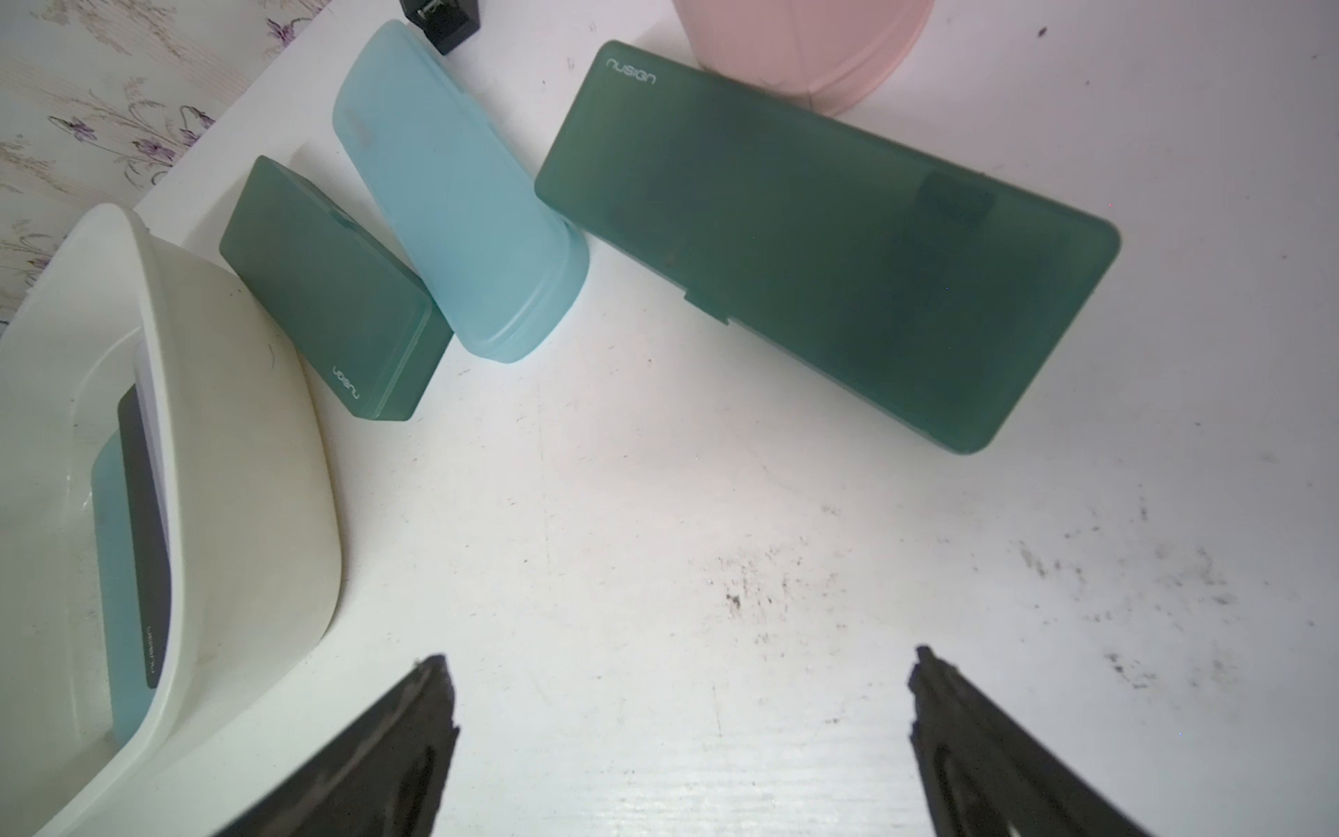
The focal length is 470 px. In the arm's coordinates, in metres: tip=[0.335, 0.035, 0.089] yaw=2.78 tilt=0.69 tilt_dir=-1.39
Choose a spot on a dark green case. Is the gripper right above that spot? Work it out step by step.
Dark green case: pixel (833, 254)
Going straight down, the gripper lands at: (762, 592)
Offset right in the picture ≈ 0.030 m
Offset up in the picture ≈ 0.104 m
Picture right, in the arm's axes = (cos(yaw), sin(yaw)) = (cos(2.78), sin(2.78)) = (-0.935, 0.354)
Picture up, in the arm's axes = (-sin(yaw), cos(yaw)) = (-0.354, -0.935)
Move = offset right × picture right + offset up × picture up = 0.030 × (-0.935, 0.354) + 0.104 × (-0.354, -0.935) = (-0.065, -0.087) m
Target = tip + move = (0.335, 0.035) + (-0.065, -0.087) = (0.270, -0.052) m
Distance to move = √((-0.065)² + (-0.087)²) = 0.109 m
Lined up (within 0.02 m)? 0.109 ≥ 0.02, so no
